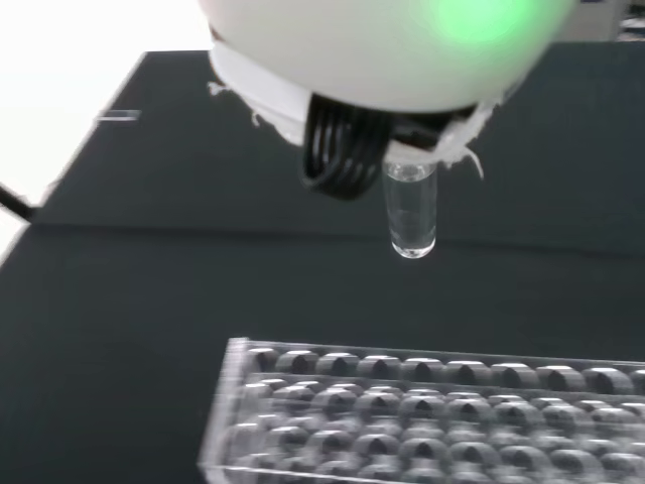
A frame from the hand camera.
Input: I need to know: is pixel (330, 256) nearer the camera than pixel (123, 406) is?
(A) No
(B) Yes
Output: A
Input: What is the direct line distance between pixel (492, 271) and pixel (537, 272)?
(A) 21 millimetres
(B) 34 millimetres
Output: B
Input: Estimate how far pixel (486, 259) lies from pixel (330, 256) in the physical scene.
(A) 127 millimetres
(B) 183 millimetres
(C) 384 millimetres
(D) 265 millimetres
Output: A
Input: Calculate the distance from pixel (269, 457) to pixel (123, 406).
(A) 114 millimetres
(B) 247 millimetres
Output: A
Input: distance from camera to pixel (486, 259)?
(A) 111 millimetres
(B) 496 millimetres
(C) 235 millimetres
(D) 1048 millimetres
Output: B
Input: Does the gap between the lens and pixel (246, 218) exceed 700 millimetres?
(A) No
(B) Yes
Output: A
